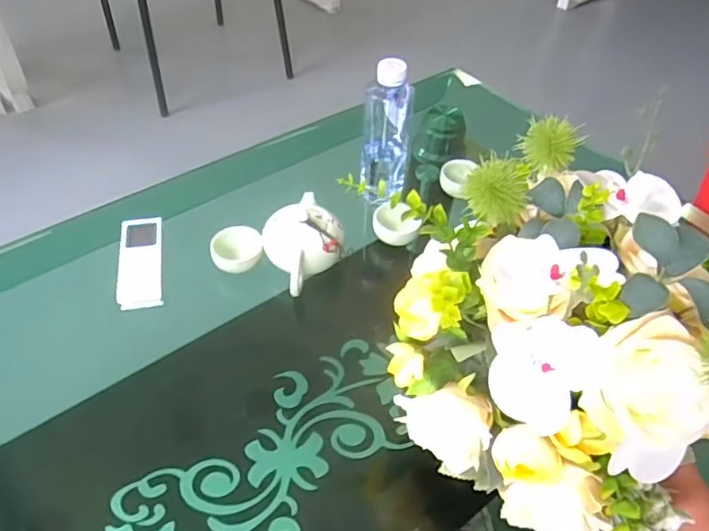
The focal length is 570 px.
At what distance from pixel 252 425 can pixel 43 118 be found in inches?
53.84

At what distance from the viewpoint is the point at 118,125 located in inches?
72.10

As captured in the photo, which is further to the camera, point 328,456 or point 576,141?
point 328,456

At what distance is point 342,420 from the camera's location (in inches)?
28.10

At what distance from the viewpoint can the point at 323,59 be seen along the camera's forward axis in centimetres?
205.1

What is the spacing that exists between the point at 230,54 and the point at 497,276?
1.970 metres

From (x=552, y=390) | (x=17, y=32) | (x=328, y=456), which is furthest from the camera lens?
(x=17, y=32)

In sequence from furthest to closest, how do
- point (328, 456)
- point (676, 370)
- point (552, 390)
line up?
point (328, 456), point (552, 390), point (676, 370)

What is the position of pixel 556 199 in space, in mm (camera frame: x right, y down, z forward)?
(143, -46, 405)

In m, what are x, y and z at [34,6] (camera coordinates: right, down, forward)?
(-0.928, -0.751, 1.659)

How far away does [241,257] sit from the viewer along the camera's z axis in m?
0.653

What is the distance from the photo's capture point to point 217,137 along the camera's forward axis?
185.6cm

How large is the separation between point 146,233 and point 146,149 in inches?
51.46

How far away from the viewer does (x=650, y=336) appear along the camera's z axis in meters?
0.336

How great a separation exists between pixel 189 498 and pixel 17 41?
1.545 metres

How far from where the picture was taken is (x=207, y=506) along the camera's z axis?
63.2 cm

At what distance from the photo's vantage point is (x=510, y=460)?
374 millimetres

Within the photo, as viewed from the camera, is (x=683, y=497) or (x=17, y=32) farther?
(x=17, y=32)

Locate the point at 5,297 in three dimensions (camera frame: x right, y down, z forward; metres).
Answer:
(-0.473, 0.044, 0.773)

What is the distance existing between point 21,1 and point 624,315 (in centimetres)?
181.7

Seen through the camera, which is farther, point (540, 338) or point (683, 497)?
point (683, 497)

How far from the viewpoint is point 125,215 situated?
27.67 inches

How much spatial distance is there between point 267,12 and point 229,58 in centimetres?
23.6
